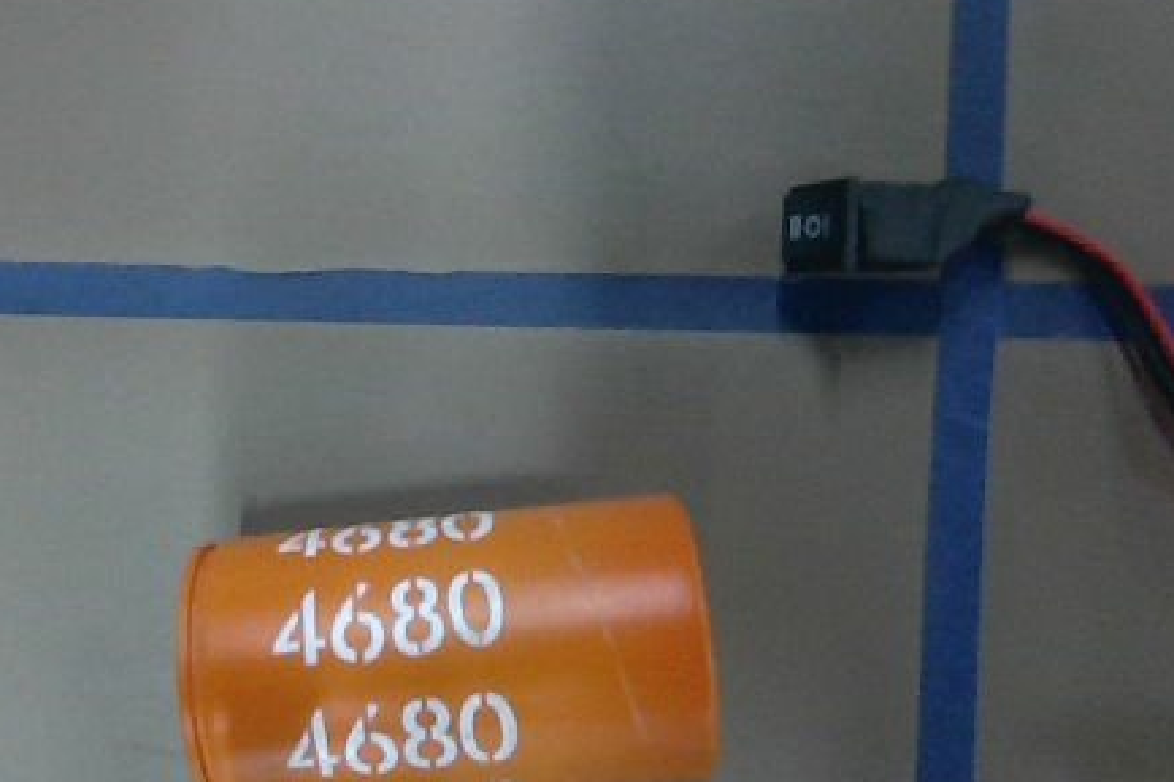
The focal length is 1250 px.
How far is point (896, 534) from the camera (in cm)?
22.5
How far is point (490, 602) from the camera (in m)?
0.187
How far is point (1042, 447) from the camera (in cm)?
22.3
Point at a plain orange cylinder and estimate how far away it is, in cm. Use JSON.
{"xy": [477, 656], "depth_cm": 18.5}
